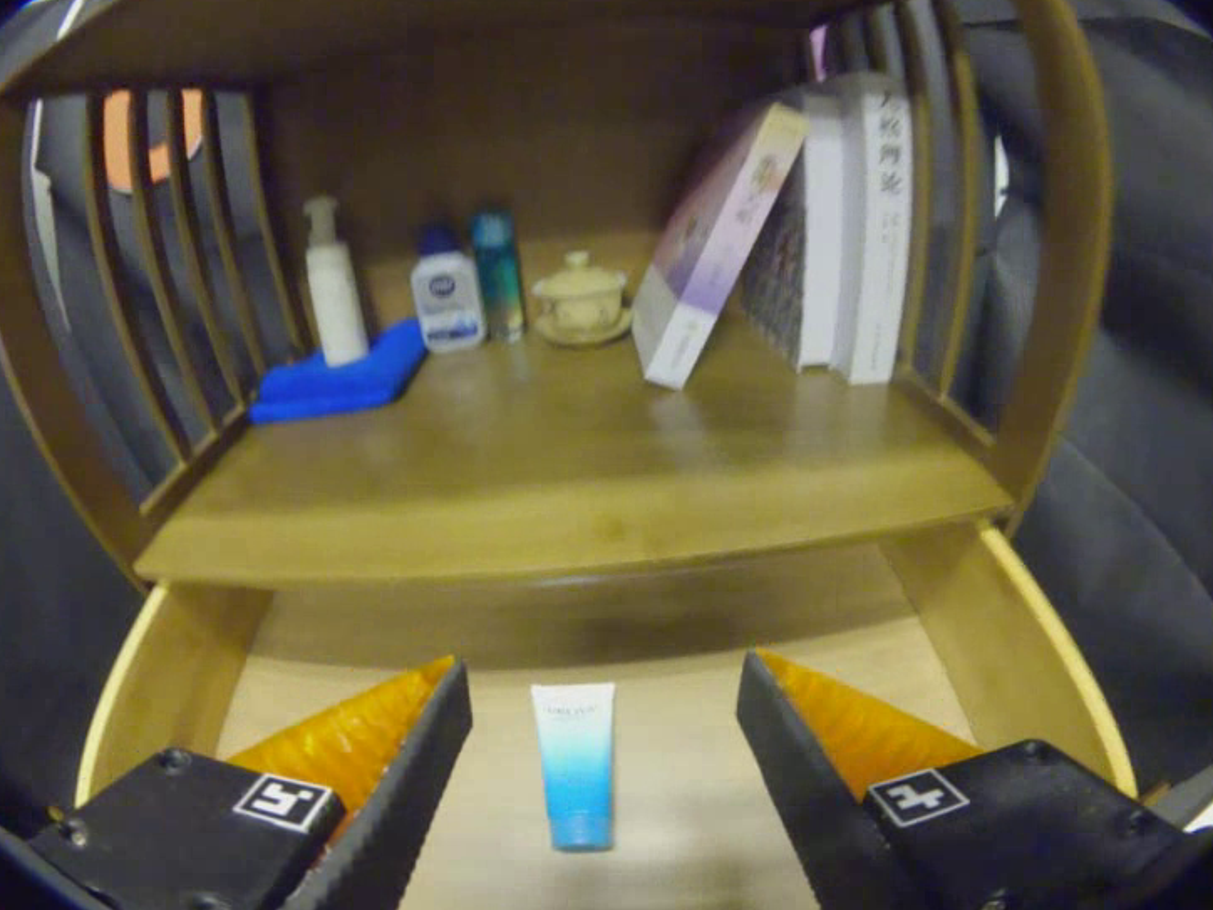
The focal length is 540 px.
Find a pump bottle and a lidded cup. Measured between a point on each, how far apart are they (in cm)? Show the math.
Pump bottle: at (334, 285), depth ≈ 46.2 cm
Lidded cup: at (580, 297), depth ≈ 44.7 cm
Difference across the image ≈ 25.1 cm
Depth difference = 46.2 - 44.7 = 1.5 cm
Total distance = √(difference across the image² + depth difference²) = √(25.1² + 1.5²) = 25.1 cm
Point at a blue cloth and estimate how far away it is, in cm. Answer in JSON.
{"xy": [340, 381], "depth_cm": 41.8}
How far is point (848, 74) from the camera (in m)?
0.250
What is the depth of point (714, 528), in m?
0.258
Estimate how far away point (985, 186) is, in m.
0.630
